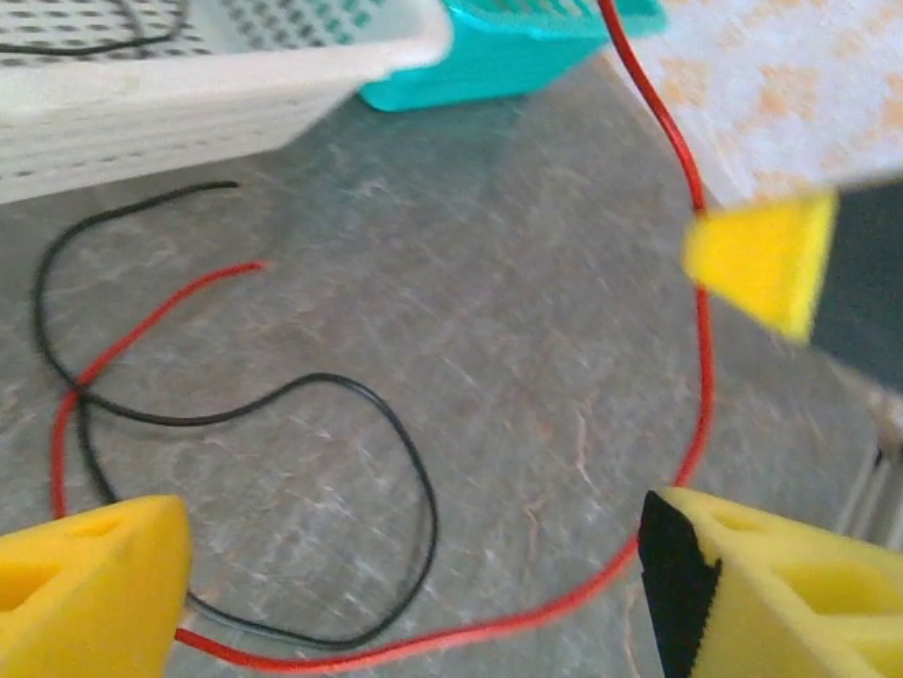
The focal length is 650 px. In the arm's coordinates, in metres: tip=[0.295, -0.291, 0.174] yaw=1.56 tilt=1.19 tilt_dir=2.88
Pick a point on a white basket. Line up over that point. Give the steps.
White basket: at (311, 4)
Where the gripper would land: (149, 663)
Offset right in the picture ≈ -0.005 m (as if seen from straight overhead; perspective puts the point's pixel right of the landing spot)
Offset up in the picture ≈ 0.281 m
Picture right, in the arm's axes = (cos(yaw), sin(yaw)) = (cos(1.56), sin(1.56)) = (0.011, 1.000)
Picture up, in the arm's axes = (-sin(yaw), cos(yaw)) = (-1.000, 0.011)
Move = offset right * picture right + offset up * picture up = -0.005 * (0.011, 1.000) + 0.281 * (-1.000, 0.011) = (-0.281, -0.002) m
Target = tip + move = (0.295, -0.291) + (-0.281, -0.002) = (0.014, -0.293) m
Length of the move = sqrt((-0.281)^2 + (-0.002)^2) = 0.281 m
Already lined up (within 0.02 m)? 0.281 >= 0.02, so no
